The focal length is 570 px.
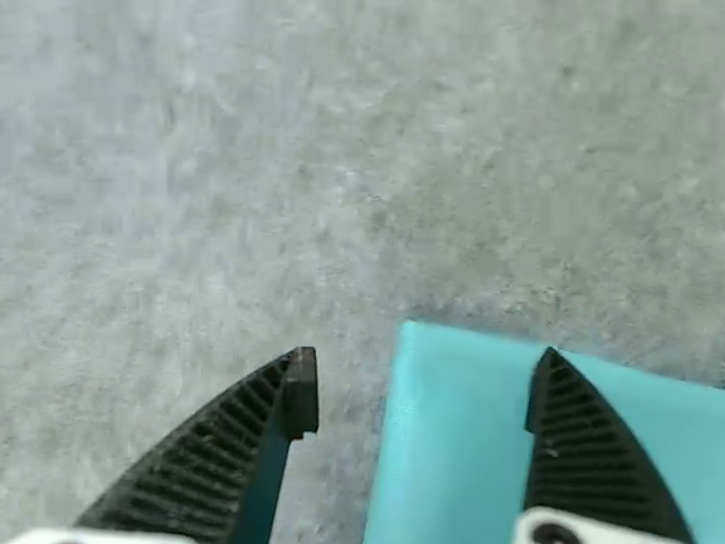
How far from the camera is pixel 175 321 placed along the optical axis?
16.6cm

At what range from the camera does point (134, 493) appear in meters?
0.084

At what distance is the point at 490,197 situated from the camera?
0.564 feet

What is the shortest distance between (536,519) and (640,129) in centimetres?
13.7

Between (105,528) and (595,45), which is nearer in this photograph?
(105,528)

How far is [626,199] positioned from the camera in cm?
17.7

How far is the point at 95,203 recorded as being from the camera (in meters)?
0.160

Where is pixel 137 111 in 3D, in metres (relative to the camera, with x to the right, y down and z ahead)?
(-0.062, -0.045, 0.157)

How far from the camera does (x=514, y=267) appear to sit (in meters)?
0.176

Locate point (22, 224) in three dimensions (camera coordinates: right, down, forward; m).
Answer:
(-0.095, -0.013, 0.158)

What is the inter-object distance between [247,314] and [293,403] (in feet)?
0.189

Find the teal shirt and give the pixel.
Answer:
(457, 490)

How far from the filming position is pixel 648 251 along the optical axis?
18.0cm

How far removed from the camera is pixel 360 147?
16.5 centimetres

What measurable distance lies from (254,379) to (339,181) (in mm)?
72

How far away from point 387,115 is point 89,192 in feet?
0.285

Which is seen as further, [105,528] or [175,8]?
[175,8]
